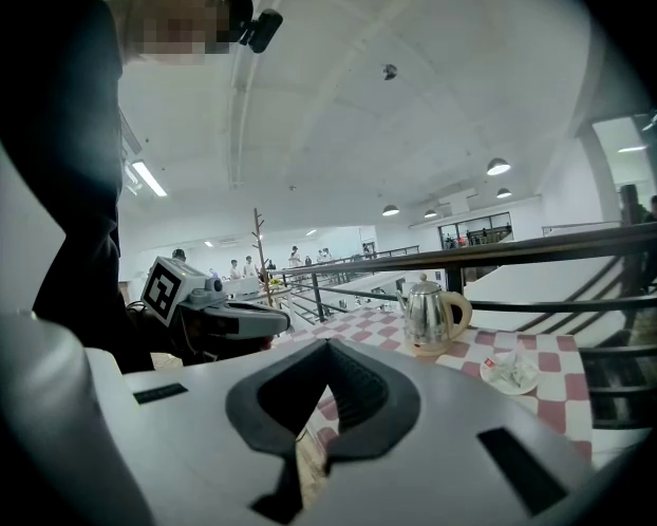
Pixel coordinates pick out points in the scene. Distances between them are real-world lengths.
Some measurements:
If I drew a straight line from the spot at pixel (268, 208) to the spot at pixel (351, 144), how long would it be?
Approx. 2.86 meters.
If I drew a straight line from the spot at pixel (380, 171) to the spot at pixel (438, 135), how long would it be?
Approx. 1.78 meters.
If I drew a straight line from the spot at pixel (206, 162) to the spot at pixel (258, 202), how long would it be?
Approx. 1.82 meters.
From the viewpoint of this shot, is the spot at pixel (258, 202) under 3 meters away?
No.
